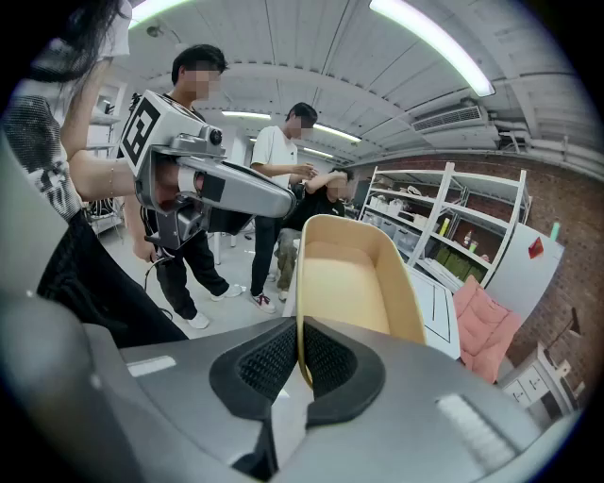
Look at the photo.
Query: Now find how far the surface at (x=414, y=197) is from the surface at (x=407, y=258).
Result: ~1.07 m
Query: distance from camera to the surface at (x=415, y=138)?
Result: ~2.41 m
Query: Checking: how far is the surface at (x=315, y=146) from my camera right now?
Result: ~5.24 m
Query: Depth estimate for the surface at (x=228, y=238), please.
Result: ~2.31 m
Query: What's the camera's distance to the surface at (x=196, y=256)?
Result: ~0.87 m
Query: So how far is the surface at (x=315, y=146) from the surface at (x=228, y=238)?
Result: ~5.25 m
